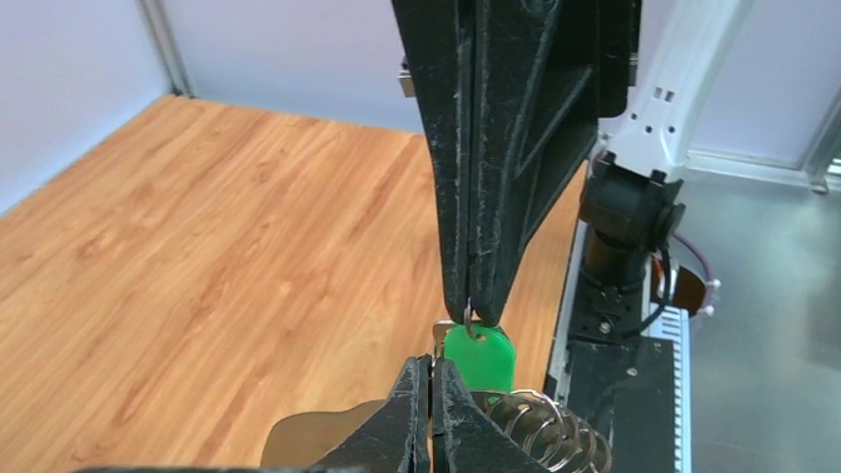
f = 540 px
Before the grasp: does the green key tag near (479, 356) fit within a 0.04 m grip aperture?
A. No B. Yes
B. Yes

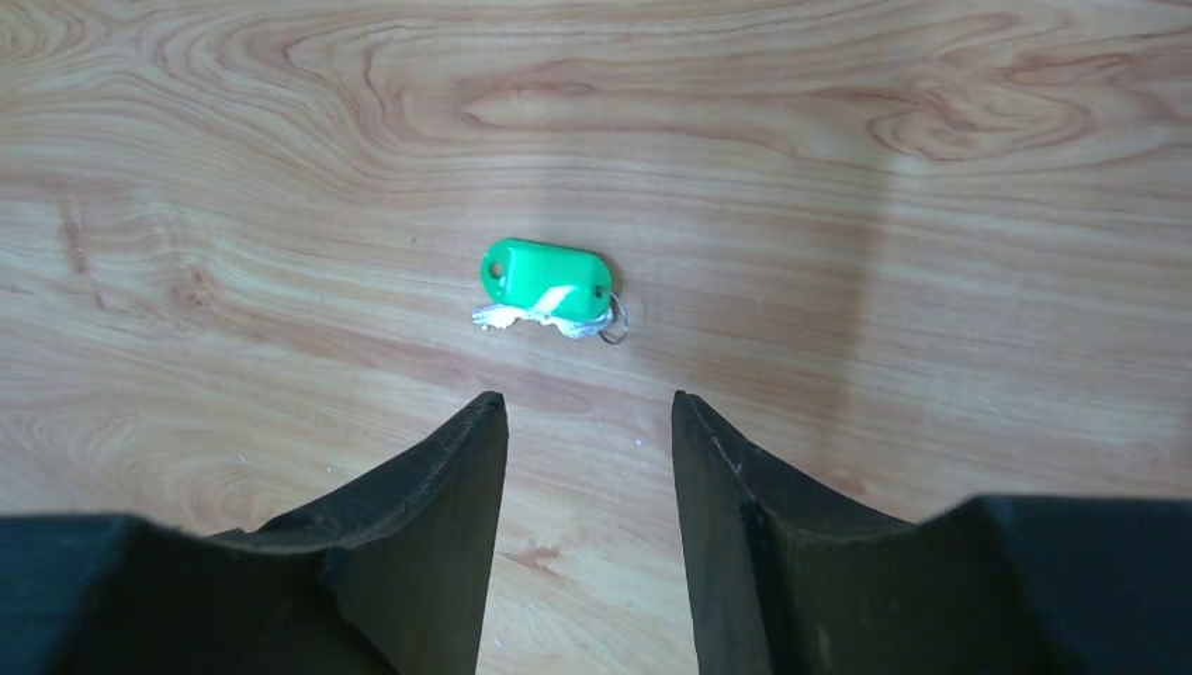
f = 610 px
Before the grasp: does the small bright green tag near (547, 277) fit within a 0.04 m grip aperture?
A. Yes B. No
A. Yes

